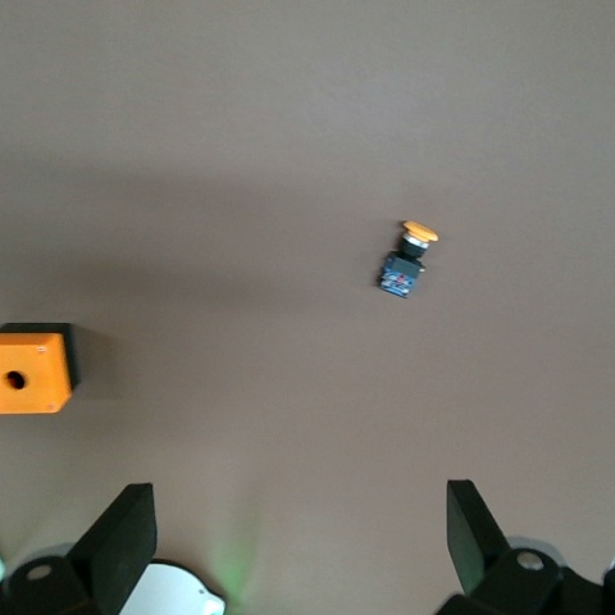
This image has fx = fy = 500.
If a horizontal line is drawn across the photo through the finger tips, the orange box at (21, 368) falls above it.
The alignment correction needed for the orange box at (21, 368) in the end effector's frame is 299mm to the left and 37mm down.
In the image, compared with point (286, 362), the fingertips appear lower.
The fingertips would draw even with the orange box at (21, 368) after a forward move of 329mm.
